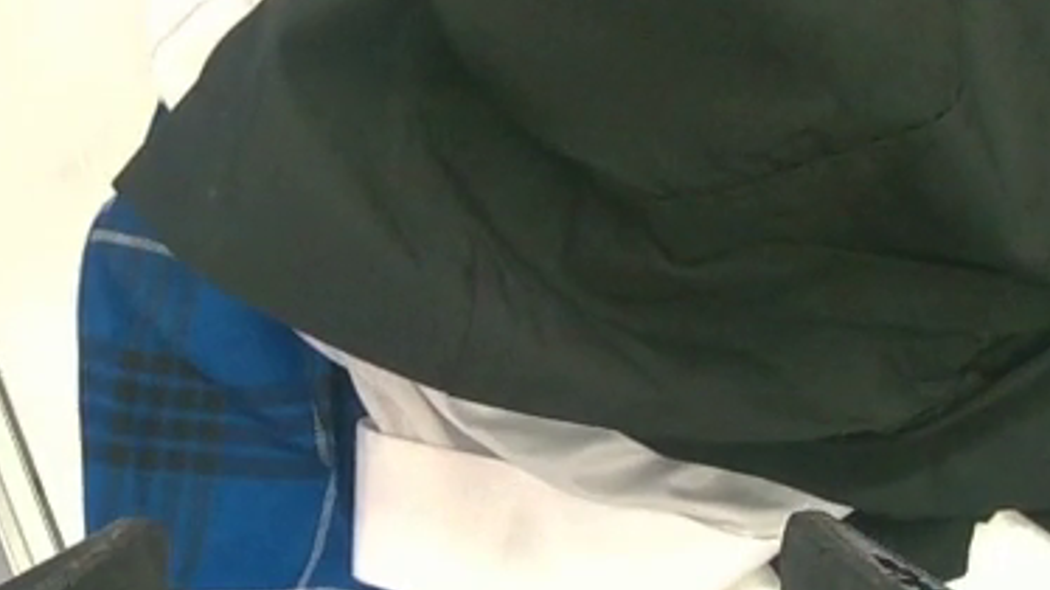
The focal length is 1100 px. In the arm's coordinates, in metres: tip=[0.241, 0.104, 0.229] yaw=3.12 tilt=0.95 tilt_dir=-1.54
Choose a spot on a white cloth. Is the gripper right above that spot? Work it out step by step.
White cloth: at (517, 523)
Going straight down, the gripper lands at: (530, 518)
Offset right in the image ≈ -0.003 m
Offset up in the image ≈ -0.001 m
Image right, in the arm's axes = (cos(yaw), sin(yaw)) = (cos(3.12), sin(3.12)) = (-1.000, 0.022)
Image up, in the arm's axes = (-sin(yaw), cos(yaw)) = (-0.022, -1.000)
Move = offset right × image right + offset up × image up = -0.003 × (-1.000, 0.022) + (-0.001) × (-0.022, -1.000) = (0.003, 0.001) m
Goal = tip + move = (0.241, 0.104) + (0.003, 0.001) = (0.244, 0.105) m
Length of the move = √(0.003² + 0.001²) = 0.003 m
Lined up (within 0.02 m)? 0.003 < 0.02, so yes
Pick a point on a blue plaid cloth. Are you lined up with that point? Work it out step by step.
Blue plaid cloth: at (251, 523)
Going straight down, the gripper lands at: (530, 518)
Offset right in the image ≈ -0.093 m
Offset up in the image ≈ -0.003 m
Image right, in the arm's axes = (cos(yaw), sin(yaw)) = (cos(3.12), sin(3.12)) = (-1.000, 0.022)
Image up, in the arm's axes = (-sin(yaw), cos(yaw)) = (-0.022, -1.000)
Move = offset right × image right + offset up × image up = -0.093 × (-1.000, 0.022) + (-0.003) × (-0.022, -1.000) = (0.093, 0.001) m
Goal = tip + move = (0.241, 0.104) + (0.093, 0.001) = (0.334, 0.105) m
Length of the move = √(0.093² + 0.001²) = 0.093 m
Lined up (within 0.02 m)? 0.093 ≥ 0.02, so no
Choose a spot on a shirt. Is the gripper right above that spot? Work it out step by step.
Shirt: at (745, 18)
Going straight down, the gripper lands at: (530, 518)
Offset right in the image ≈ 0.045 m
Offset up in the image ≈ 0.094 m
Image right, in the arm's axes = (cos(yaw), sin(yaw)) = (cos(3.12), sin(3.12)) = (-1.000, 0.022)
Image up, in the arm's axes = (-sin(yaw), cos(yaw)) = (-0.022, -1.000)
Move = offset right × image right + offset up × image up = 0.045 × (-1.000, 0.022) + 0.094 × (-0.022, -1.000) = (-0.047, -0.093) m
Goal = tip + move = (0.241, 0.104) + (-0.047, -0.093) = (0.194, 0.011) m
Length of the move = √((-0.047)² + (-0.093)²) = 0.104 m
Lined up (within 0.02 m)? 0.104 ≥ 0.02, so no
